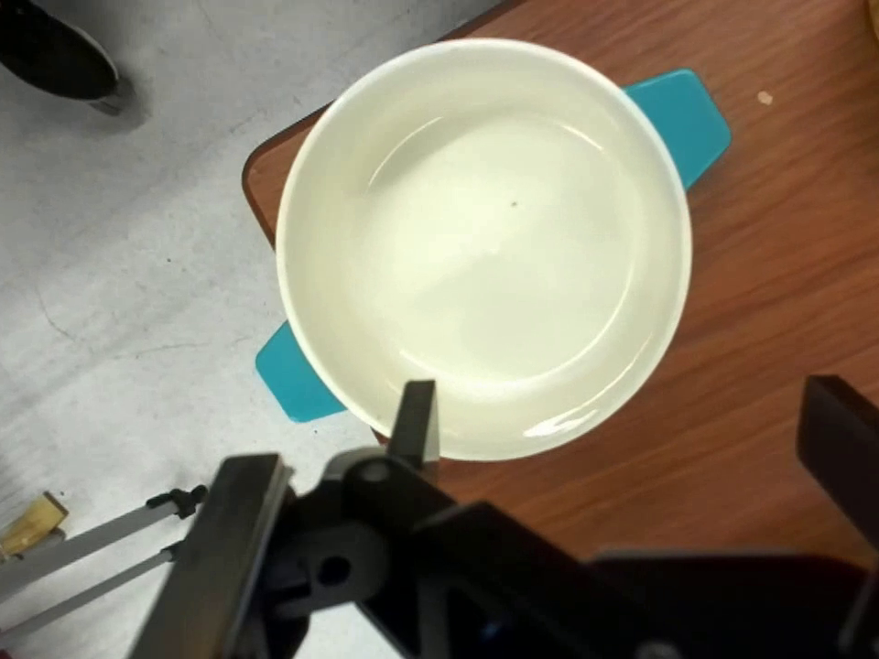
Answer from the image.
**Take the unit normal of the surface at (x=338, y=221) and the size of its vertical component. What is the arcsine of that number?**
11 degrees

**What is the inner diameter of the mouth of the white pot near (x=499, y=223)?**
4.7in

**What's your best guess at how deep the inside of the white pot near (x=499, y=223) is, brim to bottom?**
2.4in

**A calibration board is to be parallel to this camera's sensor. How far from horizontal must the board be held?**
13 degrees

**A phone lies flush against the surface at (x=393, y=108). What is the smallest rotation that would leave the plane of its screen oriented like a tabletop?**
83 degrees

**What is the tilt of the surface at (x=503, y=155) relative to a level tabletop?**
4 degrees

